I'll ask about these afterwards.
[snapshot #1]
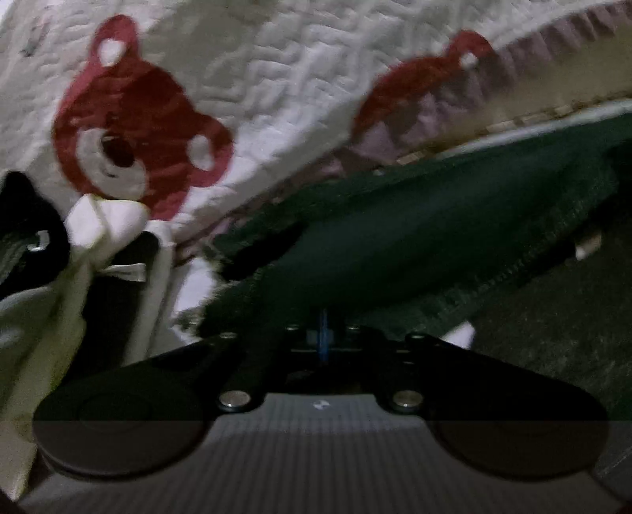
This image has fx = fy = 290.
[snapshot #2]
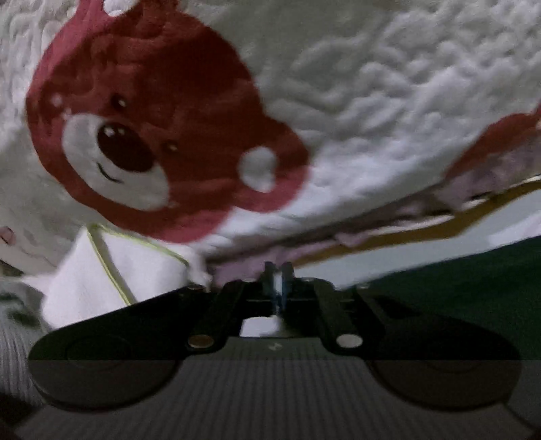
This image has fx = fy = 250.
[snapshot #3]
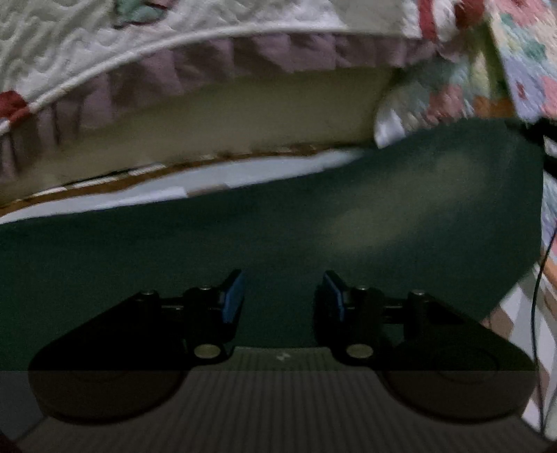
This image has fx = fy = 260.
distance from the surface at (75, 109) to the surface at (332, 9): 8.2 in
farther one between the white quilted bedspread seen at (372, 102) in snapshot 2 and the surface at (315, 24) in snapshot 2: the white quilted bedspread seen at (372, 102) in snapshot 2
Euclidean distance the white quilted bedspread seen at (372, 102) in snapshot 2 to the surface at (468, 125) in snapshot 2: 2.8 in
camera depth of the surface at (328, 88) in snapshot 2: 5.5 in
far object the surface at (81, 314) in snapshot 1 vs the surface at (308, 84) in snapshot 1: the surface at (308, 84) in snapshot 1
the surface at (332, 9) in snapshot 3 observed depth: 5.9 in
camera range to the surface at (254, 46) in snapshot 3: 6.3 in
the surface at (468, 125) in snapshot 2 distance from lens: 5.0 in
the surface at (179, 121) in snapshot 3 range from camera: 7.4 in
